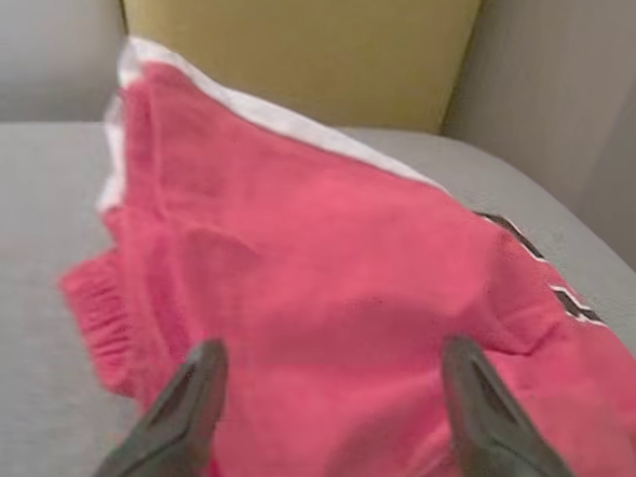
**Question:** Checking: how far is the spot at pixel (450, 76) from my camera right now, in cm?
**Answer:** approx. 55.8 centimeters

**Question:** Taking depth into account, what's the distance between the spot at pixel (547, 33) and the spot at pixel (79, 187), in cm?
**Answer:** approx. 40.1 centimeters

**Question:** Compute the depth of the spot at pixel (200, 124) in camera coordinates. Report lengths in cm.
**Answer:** approx. 16.3 centimeters

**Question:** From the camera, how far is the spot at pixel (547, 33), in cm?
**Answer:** approx. 47.7 centimeters

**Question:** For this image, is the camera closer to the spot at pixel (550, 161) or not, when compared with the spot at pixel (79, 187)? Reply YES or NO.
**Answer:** NO

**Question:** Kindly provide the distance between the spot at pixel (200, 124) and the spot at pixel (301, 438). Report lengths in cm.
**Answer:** approx. 9.7 centimeters

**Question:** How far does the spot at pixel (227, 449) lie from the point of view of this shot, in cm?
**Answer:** approx. 10.5 centimeters

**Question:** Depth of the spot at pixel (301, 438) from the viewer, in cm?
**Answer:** approx. 11.4 centimeters

